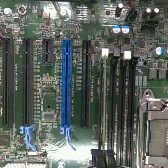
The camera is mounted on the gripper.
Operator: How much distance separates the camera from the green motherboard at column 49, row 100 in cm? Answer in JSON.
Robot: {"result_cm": 20.1}
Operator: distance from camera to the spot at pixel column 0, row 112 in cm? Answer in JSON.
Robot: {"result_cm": 20.3}
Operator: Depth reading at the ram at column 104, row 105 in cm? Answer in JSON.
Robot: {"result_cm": 19.7}
